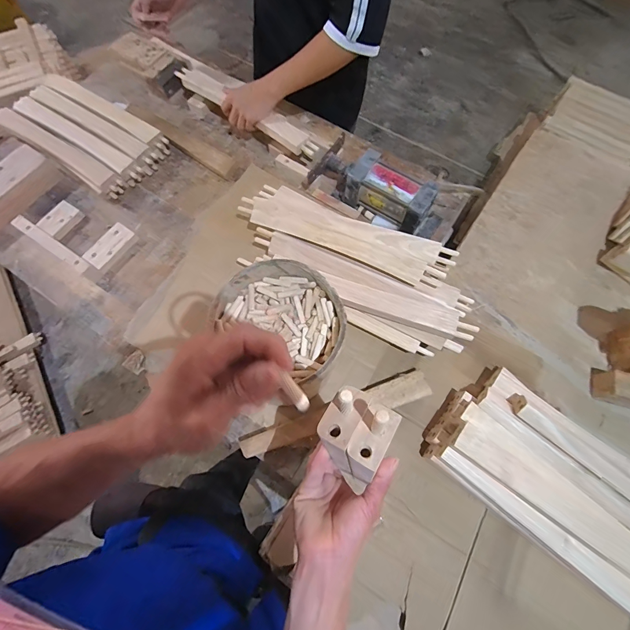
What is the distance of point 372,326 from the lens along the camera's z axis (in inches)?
25.30

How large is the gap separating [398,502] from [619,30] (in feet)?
8.896

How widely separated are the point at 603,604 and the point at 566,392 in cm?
34.0

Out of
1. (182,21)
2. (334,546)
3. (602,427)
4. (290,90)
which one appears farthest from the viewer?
(182,21)

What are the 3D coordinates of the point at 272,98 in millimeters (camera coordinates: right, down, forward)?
(-94, -481, 759)

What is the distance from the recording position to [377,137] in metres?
1.848

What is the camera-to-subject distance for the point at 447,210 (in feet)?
2.645

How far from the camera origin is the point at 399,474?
626mm

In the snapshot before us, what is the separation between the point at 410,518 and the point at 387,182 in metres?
0.652

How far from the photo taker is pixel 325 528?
357mm

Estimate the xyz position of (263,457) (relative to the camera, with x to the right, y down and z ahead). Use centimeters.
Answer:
(-9.6, 26.3, 63.1)

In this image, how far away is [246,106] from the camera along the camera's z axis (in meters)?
0.774

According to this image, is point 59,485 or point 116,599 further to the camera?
point 59,485

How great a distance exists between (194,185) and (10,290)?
4.547 ft

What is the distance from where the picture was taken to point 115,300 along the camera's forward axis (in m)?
0.739

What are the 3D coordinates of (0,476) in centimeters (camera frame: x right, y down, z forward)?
(-27.2, 13.9, 29.6)

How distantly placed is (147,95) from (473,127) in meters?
1.605

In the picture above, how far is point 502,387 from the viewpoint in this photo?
621 mm

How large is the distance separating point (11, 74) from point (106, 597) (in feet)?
6.418

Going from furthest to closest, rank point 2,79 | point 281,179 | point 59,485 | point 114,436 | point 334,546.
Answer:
point 2,79, point 281,179, point 334,546, point 59,485, point 114,436

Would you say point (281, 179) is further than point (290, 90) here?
Yes

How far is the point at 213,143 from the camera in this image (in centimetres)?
87.4

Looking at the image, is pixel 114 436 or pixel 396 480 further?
pixel 396 480
